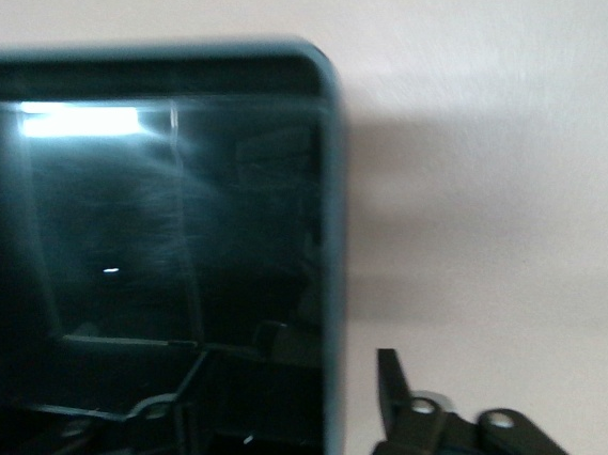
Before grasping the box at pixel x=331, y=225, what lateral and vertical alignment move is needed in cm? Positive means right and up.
[+1.4, +4.8]
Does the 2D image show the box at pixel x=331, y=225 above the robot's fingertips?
yes
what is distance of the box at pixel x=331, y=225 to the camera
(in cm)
22.6
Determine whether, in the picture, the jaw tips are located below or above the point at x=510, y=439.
above
